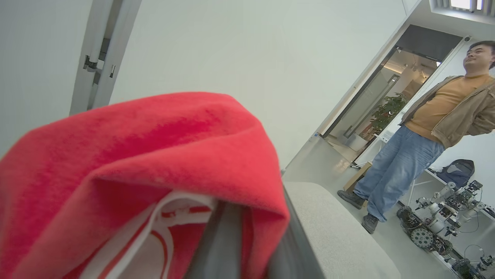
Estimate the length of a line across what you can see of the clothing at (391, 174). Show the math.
Actual size ~ 83.2 cm
Endpoints: (367, 204), (423, 137)
Apparent size = sqrt((423 - 367)**2 + (204 - 137)**2) = 87 px
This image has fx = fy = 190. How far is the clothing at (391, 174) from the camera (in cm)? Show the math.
Depth = focal length * actual size / apparent size = 190 * 83.2 / 87 = 181.7 cm
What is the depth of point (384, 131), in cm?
326.8
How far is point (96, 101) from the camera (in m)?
0.519
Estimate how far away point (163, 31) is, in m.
0.490
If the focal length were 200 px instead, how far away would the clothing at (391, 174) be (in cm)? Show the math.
Depth = focal length * actual size / apparent size = 200 * 83.2 / 87 = 191.3 cm
